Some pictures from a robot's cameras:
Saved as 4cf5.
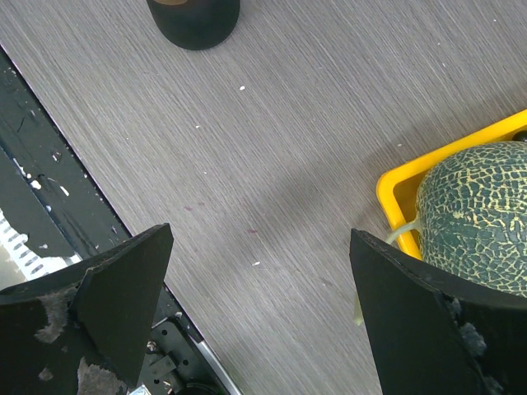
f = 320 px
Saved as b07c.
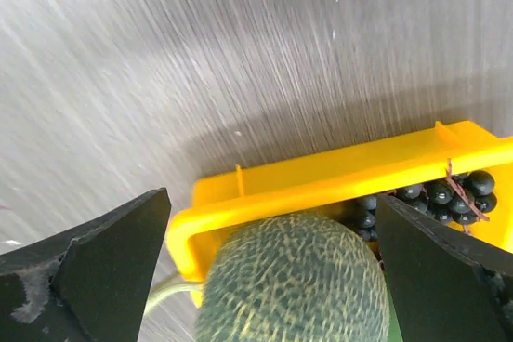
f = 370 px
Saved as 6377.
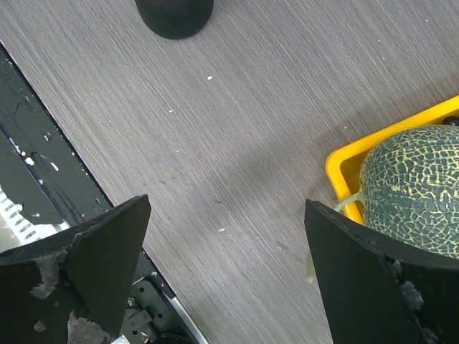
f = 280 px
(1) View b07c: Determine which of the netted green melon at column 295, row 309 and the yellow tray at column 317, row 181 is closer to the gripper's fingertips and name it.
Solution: the netted green melon
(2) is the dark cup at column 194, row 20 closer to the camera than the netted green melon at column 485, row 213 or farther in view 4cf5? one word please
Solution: farther
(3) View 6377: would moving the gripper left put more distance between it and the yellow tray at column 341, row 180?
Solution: yes
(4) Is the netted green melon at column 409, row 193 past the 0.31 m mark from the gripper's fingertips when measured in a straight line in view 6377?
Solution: no
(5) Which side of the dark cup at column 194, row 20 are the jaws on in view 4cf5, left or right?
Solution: right
